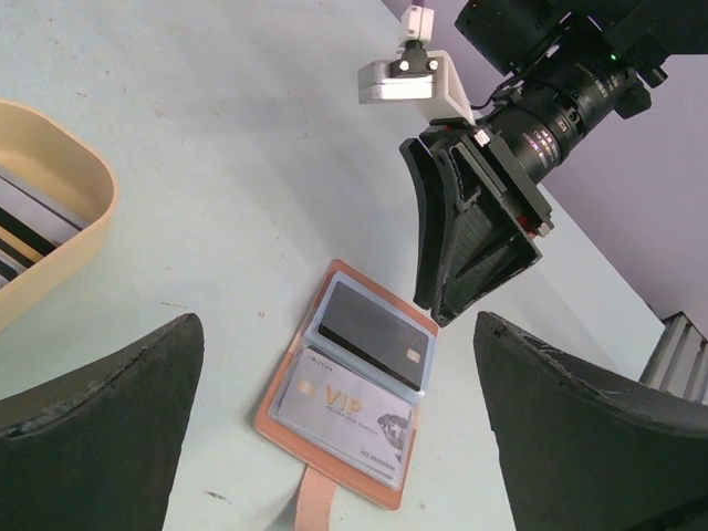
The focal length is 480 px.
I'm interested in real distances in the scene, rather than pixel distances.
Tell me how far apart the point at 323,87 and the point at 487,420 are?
1.249 feet

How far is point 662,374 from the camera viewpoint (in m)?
0.558

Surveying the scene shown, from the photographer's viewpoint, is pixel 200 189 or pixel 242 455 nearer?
pixel 242 455

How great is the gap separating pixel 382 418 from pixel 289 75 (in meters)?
0.370

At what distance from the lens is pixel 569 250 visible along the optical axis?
61.5cm

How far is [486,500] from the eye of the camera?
33.1 centimetres

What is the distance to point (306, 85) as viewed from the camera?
20.14 inches

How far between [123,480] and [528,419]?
3.44 inches

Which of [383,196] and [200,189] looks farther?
[383,196]

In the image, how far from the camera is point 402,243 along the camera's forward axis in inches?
17.43

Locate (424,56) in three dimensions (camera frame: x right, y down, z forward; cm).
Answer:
(4.1, -12.2, 27.7)

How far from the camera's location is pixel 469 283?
0.319 m

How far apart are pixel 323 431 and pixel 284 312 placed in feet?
0.284

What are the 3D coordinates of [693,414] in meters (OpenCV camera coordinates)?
(0.051, 0.022, 0.072)

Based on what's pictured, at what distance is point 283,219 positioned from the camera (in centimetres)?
38.2

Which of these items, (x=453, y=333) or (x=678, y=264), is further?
(x=678, y=264)

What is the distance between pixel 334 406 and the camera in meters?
0.301

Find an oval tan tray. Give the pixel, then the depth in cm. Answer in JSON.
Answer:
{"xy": [17, 293], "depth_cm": 21.9}
